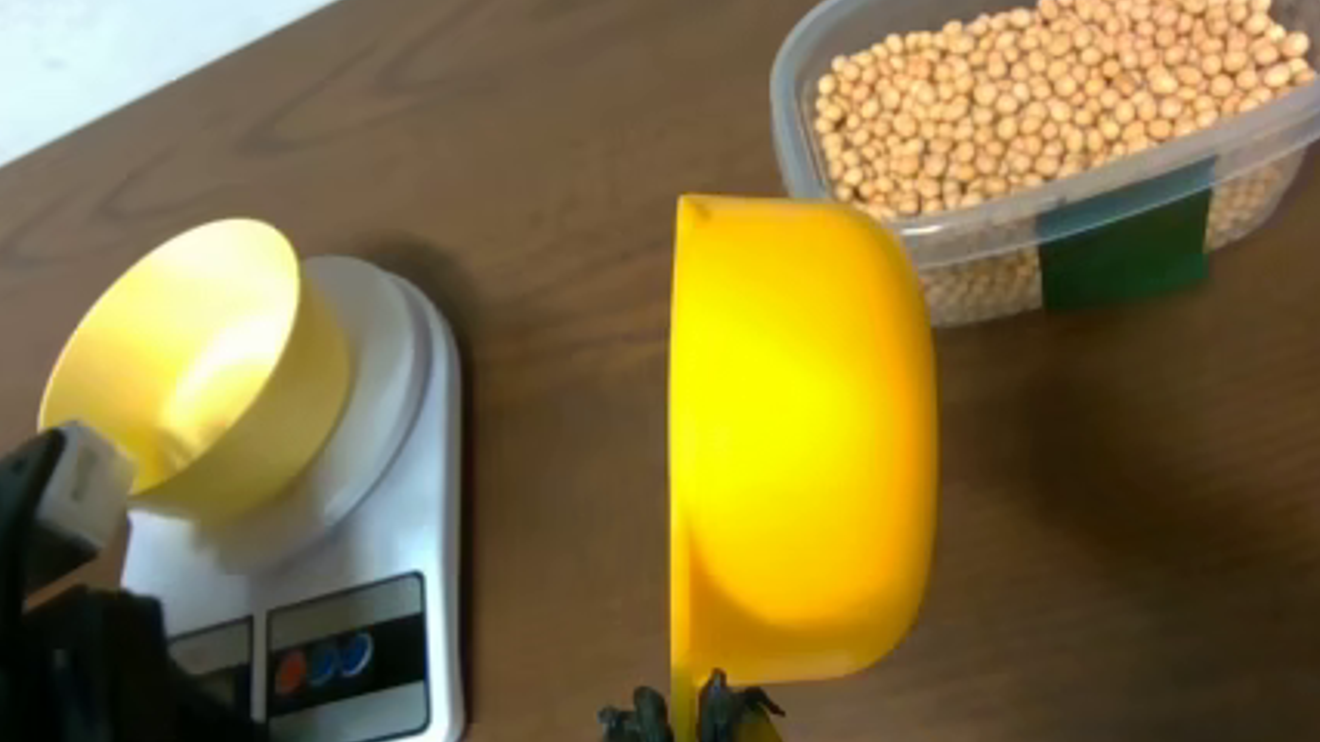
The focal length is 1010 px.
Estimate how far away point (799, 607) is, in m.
0.104
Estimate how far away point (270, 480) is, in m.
0.358
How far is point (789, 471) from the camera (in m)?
0.102
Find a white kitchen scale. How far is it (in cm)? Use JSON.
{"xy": [304, 588], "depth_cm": 36.5}
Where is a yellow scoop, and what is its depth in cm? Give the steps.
Location: (805, 394)
Endpoints: (672, 469), (935, 469)
Size in pixels = 935 − 672 = 263 px
Real size ≈ 2.8 cm
Depth = focal length × real size ÷ size in pixels = 1010 × 2.8 ÷ 263 = 10.8 cm
